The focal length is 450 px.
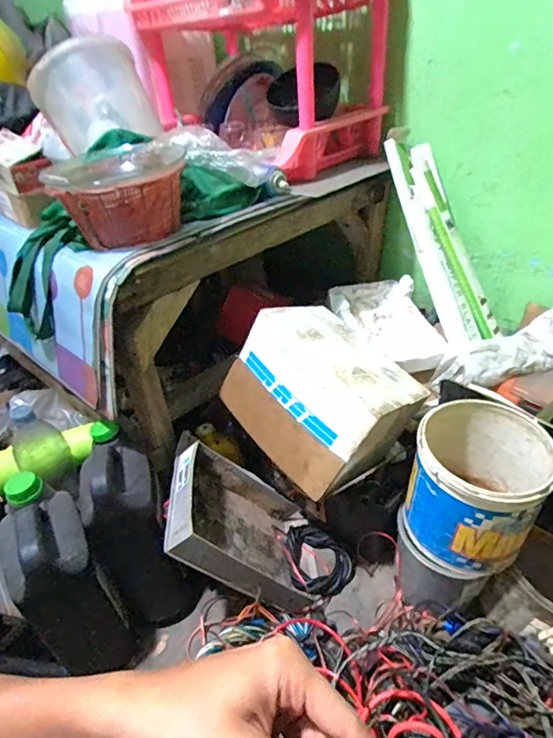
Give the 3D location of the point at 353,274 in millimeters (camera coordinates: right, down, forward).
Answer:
(199, -245, 1164)

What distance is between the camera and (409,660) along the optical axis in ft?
2.10

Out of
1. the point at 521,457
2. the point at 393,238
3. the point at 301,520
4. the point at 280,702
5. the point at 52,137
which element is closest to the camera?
the point at 280,702

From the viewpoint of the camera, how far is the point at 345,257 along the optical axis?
113.6 cm

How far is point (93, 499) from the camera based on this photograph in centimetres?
66.7

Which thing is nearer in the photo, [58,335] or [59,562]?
[59,562]

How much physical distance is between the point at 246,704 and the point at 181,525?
0.47m

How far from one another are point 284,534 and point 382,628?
0.24 m

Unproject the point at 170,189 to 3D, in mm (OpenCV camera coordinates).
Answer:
(-154, -260, 649)

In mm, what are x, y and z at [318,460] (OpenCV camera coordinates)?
(65, 142, 697)

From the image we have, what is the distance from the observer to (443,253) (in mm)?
919

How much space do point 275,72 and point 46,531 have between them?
1.01 m

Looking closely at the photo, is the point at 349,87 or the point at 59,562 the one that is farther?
the point at 349,87

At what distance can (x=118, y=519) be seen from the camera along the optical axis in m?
0.69

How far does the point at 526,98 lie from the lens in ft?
2.67

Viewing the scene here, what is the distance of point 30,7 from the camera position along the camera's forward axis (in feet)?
4.73

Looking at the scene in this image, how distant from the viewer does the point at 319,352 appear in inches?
27.41

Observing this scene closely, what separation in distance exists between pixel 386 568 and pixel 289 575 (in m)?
0.19

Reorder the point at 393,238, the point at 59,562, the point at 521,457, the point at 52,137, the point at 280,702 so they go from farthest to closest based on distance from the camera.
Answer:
the point at 393,238 > the point at 52,137 > the point at 521,457 > the point at 59,562 > the point at 280,702

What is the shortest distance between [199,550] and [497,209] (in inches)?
34.24

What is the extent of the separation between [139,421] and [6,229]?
0.42 meters

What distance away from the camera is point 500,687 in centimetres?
62.3

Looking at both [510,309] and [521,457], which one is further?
[510,309]
